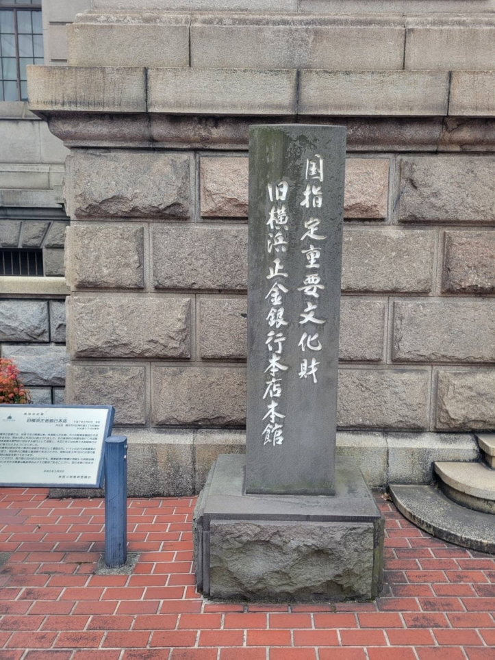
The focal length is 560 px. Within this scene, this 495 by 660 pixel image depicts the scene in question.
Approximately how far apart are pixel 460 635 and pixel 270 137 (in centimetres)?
303

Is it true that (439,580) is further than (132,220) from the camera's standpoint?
No

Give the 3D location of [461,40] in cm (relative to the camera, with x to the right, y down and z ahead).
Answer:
(172, -233, 454)

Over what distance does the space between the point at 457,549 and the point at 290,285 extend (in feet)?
7.46

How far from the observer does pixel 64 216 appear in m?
9.16

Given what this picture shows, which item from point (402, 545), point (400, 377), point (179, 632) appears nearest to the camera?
point (179, 632)

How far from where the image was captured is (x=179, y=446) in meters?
4.86

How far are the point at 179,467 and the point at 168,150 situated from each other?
106 inches

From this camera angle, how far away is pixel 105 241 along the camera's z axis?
471 cm

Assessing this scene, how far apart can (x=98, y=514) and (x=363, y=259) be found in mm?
3016

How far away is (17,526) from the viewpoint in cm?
436

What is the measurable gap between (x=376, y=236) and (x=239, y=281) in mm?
1199

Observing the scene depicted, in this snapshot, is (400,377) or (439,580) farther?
(400,377)

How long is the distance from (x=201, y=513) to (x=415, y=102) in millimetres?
3458

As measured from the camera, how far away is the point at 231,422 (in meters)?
4.92

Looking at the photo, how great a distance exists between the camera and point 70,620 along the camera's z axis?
3.24 meters

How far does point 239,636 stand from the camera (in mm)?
3121

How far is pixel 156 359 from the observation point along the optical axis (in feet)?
16.0

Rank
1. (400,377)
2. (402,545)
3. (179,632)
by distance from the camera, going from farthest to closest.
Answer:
1. (400,377)
2. (402,545)
3. (179,632)

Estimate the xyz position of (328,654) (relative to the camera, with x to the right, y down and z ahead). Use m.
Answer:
(0.43, 1.71, 2.98)

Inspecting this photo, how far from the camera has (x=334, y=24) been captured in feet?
15.0

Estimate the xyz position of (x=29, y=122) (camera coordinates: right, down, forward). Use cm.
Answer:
(-354, -337, 920)

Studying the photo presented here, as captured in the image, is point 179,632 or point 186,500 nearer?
point 179,632
